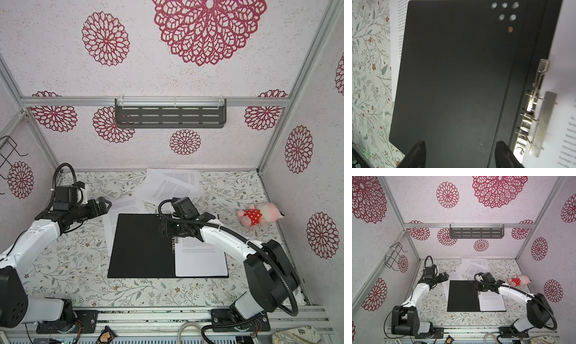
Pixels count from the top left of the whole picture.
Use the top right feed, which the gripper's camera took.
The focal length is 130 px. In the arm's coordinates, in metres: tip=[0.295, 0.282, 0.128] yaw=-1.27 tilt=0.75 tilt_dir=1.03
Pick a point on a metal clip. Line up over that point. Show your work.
Metal clip: pixel (533, 105)
Going straight down, the gripper lands at: (498, 116)
Gap right in the picture ≈ 0.045 m
Gap up in the picture ≈ 0.019 m
Picture right, in the arm's axes = (cos(yaw), sin(yaw)) = (cos(-1.27), sin(-1.27)) = (0.296, -0.955)
Picture up, in the arm's axes = (-sin(yaw), cos(yaw)) = (0.955, 0.296)
Move = gap right · picture right + gap up · picture up = 0.045 · (0.296, -0.955) + 0.019 · (0.955, 0.296) = (0.031, -0.037) m
Target = tip + move = (0.295, 0.282) + (0.031, -0.037) = (0.326, 0.245) m
Distance to move = √(0.031² + (-0.037)²) = 0.048 m
Lined up before moving (within 0.02 m)? 0.048 ≥ 0.02, so no
